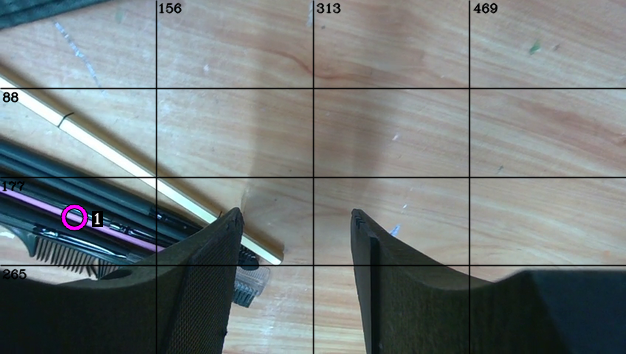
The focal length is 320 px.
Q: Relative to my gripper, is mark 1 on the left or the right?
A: Left.
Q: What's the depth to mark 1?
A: About 0.148 m.
